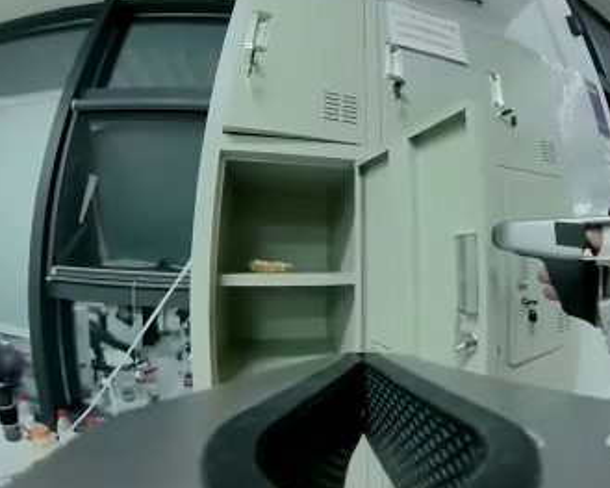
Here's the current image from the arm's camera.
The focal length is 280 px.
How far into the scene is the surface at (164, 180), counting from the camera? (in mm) 1264
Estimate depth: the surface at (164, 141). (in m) 1.27
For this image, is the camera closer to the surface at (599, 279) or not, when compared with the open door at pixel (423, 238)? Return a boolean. True
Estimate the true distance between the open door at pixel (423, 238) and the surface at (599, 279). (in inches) 8
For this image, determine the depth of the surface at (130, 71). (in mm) 1310
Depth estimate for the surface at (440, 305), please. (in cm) 29
